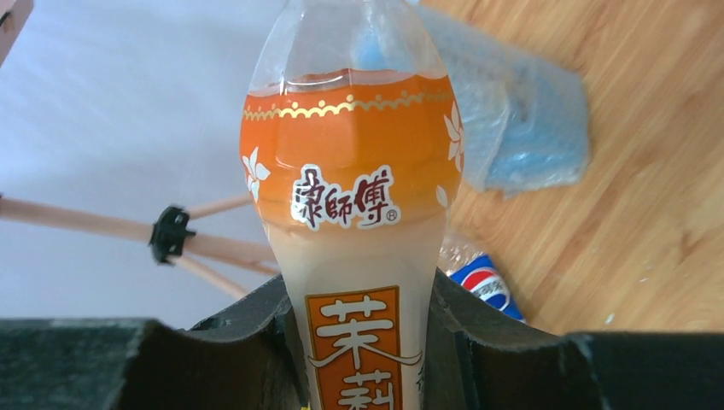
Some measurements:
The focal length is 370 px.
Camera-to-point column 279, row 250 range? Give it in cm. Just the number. 8.0
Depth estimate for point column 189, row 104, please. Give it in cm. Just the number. 56.1
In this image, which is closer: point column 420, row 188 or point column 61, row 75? point column 420, row 188
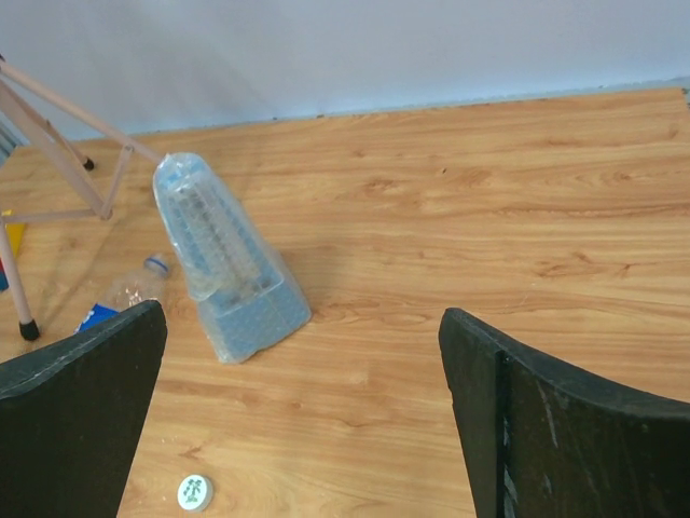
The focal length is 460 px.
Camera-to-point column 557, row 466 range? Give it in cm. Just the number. 7.5
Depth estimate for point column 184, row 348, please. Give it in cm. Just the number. 51.3
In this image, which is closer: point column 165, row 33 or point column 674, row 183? point column 674, row 183
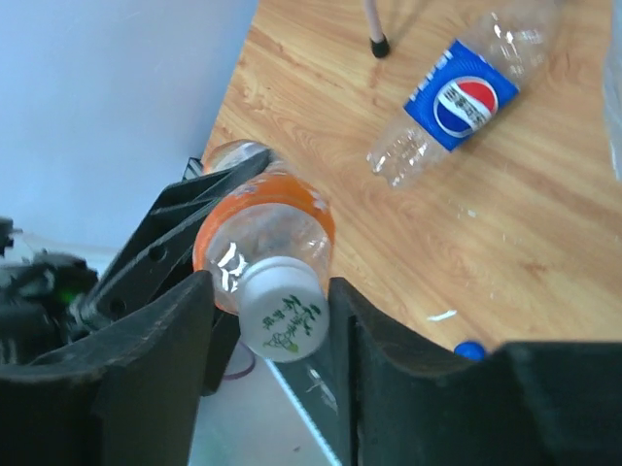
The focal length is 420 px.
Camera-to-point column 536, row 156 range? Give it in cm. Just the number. 37.3
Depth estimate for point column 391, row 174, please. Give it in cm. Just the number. 42.8
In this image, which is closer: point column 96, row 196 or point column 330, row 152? point column 330, row 152
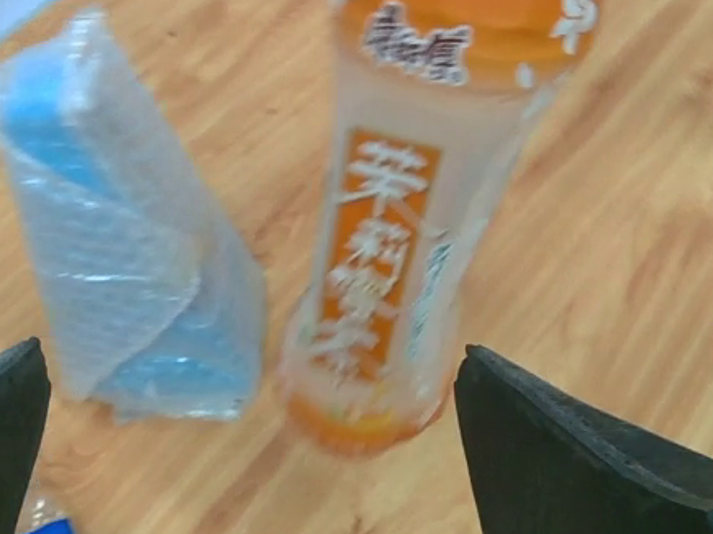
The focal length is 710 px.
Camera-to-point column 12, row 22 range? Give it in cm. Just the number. 61.2
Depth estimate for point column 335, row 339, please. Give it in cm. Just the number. 20.4
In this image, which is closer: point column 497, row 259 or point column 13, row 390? point column 13, row 390
